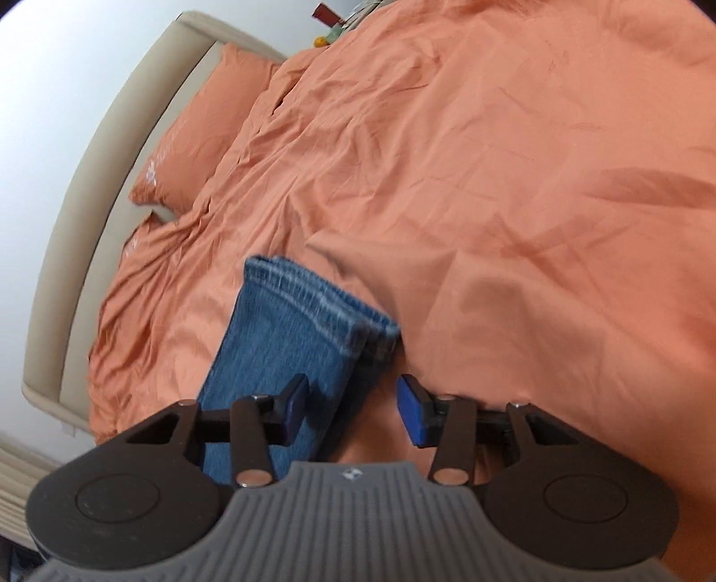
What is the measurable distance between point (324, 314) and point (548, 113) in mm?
141

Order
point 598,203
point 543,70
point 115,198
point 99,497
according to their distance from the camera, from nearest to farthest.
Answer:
point 99,497, point 598,203, point 543,70, point 115,198

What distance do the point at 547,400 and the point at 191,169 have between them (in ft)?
3.50

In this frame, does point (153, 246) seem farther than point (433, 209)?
Yes

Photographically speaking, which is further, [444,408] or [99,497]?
[444,408]

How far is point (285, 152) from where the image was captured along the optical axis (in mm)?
366

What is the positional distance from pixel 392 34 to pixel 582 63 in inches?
10.14

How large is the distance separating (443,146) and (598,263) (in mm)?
112

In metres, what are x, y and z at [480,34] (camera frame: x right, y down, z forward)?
(0.091, -0.196, 0.175)

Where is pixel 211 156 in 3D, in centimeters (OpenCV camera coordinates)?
(-43.4, -43.6, 86.9)

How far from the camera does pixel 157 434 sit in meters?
0.07

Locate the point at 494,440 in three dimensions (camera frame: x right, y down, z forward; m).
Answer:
(0.038, 0.038, 0.082)

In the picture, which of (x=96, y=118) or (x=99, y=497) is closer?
(x=99, y=497)

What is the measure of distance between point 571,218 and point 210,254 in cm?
52.3

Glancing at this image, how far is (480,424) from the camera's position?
3.28 inches

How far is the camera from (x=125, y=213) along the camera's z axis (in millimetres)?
1016

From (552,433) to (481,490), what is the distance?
0.115ft

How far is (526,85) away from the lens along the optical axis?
13.4 centimetres

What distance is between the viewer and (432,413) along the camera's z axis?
9.1 cm

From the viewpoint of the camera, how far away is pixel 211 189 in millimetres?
783

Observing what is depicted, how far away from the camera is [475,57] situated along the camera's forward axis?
17.2 centimetres

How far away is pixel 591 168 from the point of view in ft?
0.30

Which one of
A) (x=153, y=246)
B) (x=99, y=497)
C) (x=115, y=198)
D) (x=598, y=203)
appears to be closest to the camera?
(x=99, y=497)
